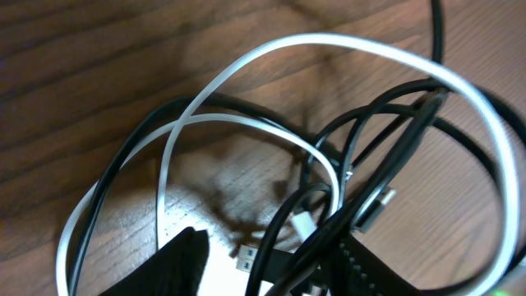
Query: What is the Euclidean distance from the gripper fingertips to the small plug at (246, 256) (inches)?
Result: 1.9in in a straight line.
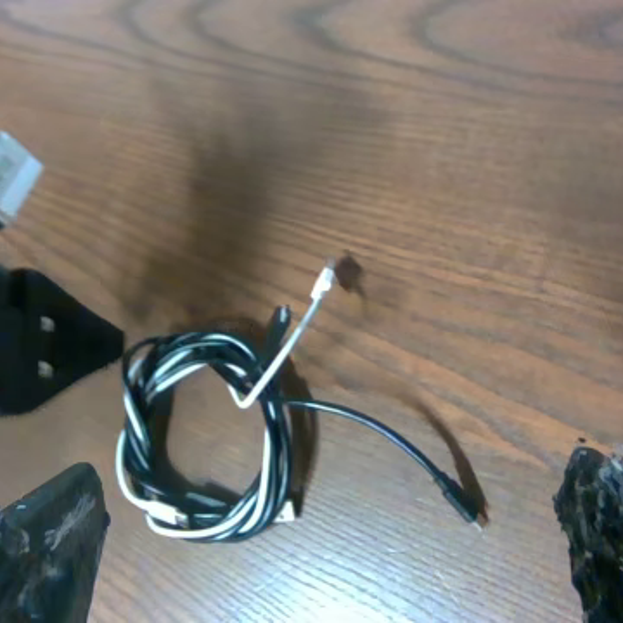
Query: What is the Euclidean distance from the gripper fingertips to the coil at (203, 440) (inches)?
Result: 10.1in in a straight line.
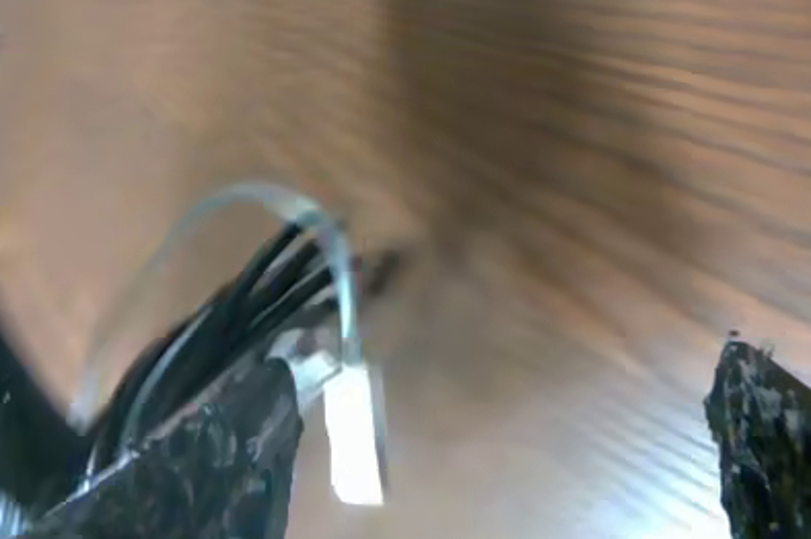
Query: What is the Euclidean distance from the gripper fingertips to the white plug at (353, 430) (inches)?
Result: 8.1in in a straight line.
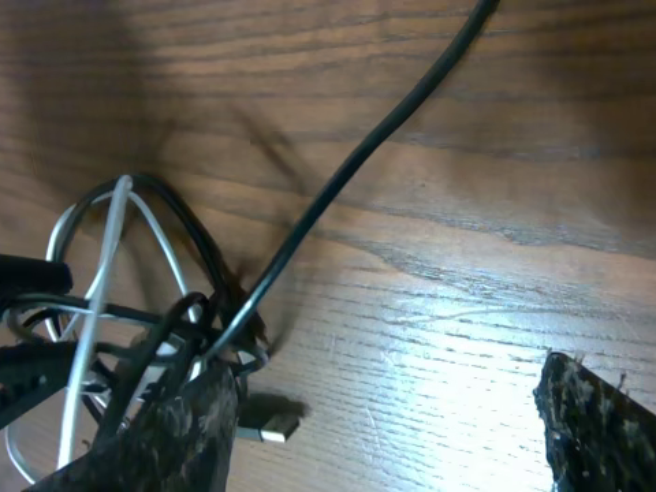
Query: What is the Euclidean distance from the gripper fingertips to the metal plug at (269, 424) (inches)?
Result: 4.6in in a straight line.
